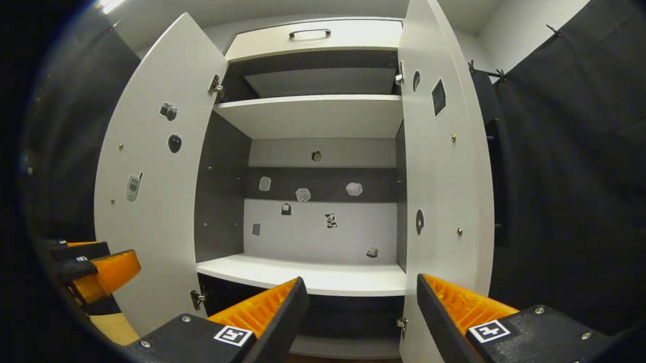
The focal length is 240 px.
### How far is the white shelf near (314, 274) located from the spot at (167, 228)? [inches] No need to be exact.
Approx. 15 inches.

### How far is the spot at (542, 134) located from the spot at (274, 35)? [inches] No need to be exact.
Approx. 43 inches.

### How far is the spot at (459, 269) located from the spot at (259, 121)? [inches] No need to be exact.
Approx. 25 inches.

### How far is the spot at (333, 272) located from the spot at (166, 150)? [inches] No need to be exact.
Approx. 20 inches.

### What's the distance to the spot at (167, 228) from the camera position? [inches] No need to be exact.
Approx. 16 inches.

### How far does the white shelf near (314, 274) lie from the point of view of this shot? [inches] No need to be exact.
Approx. 21 inches.

### the depth at the spot at (274, 35)? [inches] No need to be exact.
Approx. 21 inches.

